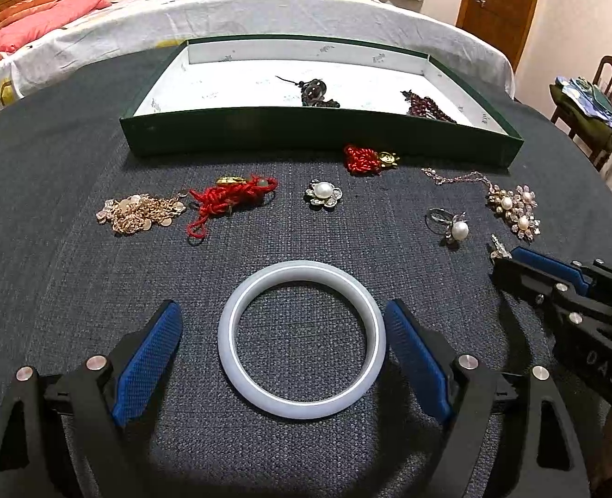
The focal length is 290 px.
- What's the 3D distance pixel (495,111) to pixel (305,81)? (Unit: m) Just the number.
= 0.204
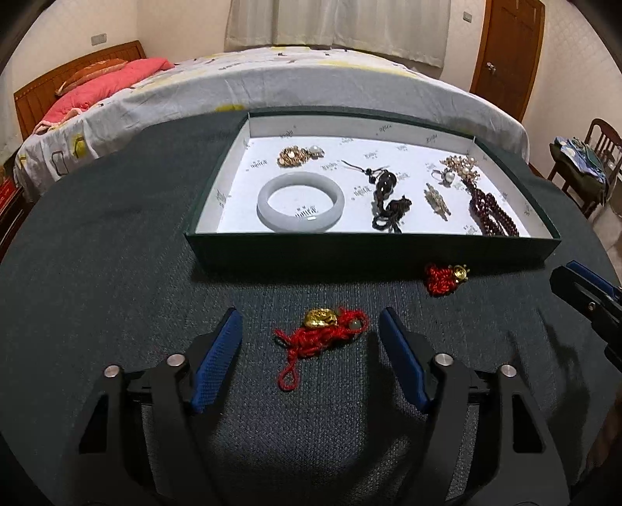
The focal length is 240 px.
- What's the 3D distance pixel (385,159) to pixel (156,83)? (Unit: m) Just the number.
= 0.717
